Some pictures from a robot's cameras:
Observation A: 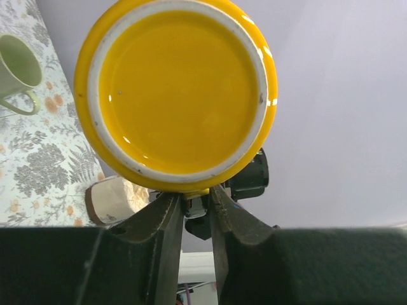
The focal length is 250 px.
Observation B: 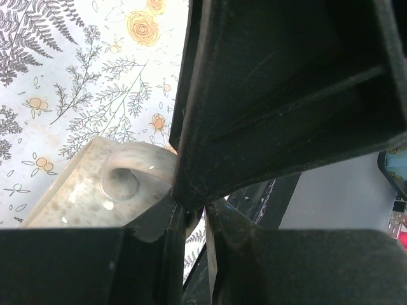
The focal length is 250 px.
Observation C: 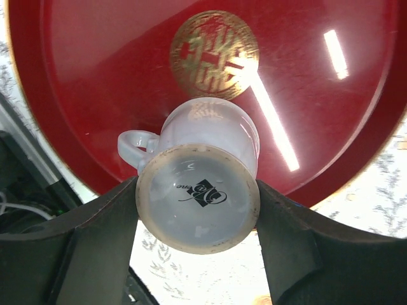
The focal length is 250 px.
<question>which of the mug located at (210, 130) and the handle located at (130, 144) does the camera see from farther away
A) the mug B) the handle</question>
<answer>B) the handle</answer>
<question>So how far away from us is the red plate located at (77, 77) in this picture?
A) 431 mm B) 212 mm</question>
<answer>B) 212 mm</answer>
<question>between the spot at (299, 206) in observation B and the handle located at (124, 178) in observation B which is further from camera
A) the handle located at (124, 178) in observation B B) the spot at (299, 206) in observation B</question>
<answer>B) the spot at (299, 206) in observation B</answer>
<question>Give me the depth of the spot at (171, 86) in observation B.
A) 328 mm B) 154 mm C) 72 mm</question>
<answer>A) 328 mm</answer>
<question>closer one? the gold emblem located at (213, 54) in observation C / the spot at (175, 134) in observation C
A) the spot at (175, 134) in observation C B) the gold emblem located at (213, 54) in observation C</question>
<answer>A) the spot at (175, 134) in observation C</answer>
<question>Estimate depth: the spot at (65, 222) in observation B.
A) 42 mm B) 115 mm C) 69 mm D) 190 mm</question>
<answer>B) 115 mm</answer>
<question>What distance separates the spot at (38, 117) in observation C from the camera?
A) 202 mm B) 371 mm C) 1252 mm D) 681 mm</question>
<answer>A) 202 mm</answer>
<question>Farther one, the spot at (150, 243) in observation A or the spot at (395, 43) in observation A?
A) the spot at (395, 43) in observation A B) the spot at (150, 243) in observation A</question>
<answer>A) the spot at (395, 43) in observation A</answer>
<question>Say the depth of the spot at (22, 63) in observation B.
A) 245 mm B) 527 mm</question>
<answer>A) 245 mm</answer>
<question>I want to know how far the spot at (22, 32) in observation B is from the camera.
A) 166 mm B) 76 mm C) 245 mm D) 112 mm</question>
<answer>C) 245 mm</answer>
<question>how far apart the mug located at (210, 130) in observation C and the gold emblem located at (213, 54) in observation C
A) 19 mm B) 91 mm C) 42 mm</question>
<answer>B) 91 mm</answer>
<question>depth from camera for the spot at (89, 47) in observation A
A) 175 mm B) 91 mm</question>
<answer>B) 91 mm</answer>
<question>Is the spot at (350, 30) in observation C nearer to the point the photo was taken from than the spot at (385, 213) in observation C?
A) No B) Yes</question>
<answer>B) Yes</answer>
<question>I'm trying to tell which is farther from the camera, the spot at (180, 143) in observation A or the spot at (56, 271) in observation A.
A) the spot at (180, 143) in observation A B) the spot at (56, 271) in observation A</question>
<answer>A) the spot at (180, 143) in observation A</answer>
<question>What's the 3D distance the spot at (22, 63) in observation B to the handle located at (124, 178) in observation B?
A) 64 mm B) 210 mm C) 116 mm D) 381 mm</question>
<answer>B) 210 mm</answer>
